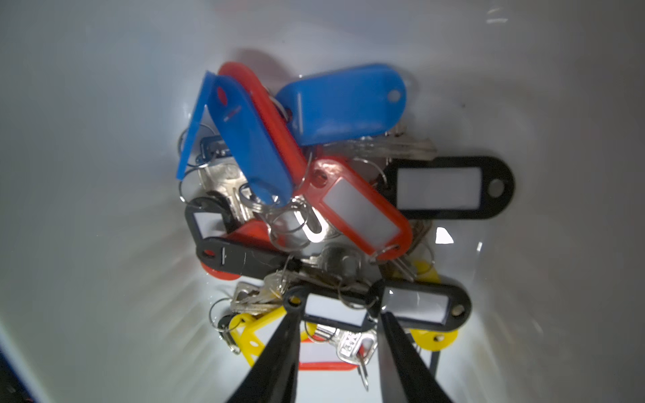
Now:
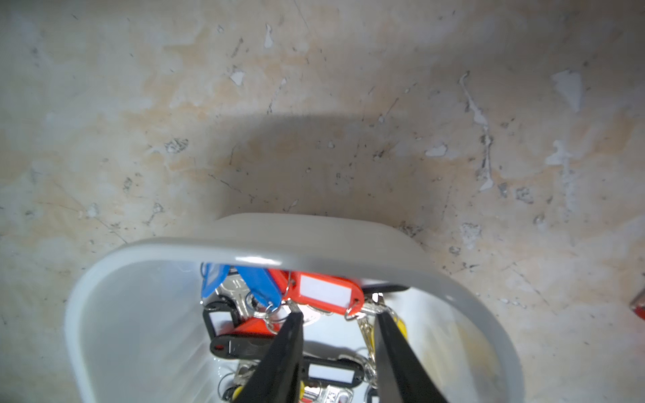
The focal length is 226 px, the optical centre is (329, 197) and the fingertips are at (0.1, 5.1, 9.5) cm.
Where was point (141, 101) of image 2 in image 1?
out of view
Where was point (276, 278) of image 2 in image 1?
[287, 156]
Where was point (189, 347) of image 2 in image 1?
[168, 253]
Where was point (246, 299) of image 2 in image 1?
[241, 191]
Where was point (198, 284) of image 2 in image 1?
[173, 165]
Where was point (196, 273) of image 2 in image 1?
[172, 153]
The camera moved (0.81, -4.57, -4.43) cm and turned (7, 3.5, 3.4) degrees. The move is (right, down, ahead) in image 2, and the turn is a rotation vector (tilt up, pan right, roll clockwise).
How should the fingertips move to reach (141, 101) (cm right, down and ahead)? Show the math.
Same point in image 1: out of view, so can't triangulate
Depth by eye ≈ 12.6 cm
Right of the camera ≈ -10.5 cm
Down from the camera ≈ -5.0 cm
Offset = (right, down, depth) − fingertips = (-10.5, -5.0, 12.6) − (0.1, 5.1, 9.5) = (-10.6, -10.1, 3.1) cm
Between the fingers? no
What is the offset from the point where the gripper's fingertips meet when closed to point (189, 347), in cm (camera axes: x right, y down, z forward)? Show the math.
Same point in image 1: (168, 253)
Lens distortion: small, but non-square pixels can throw off triangulation
Depth by eye ≈ 14.0 cm
Right of the camera ≈ -8.7 cm
Down from the camera ≈ 8.7 cm
Offset = (right, down, depth) − fingertips = (-8.7, 8.7, 14.0) − (0.1, 5.1, 9.5) = (-8.8, 3.6, 4.5) cm
Between the fingers? no
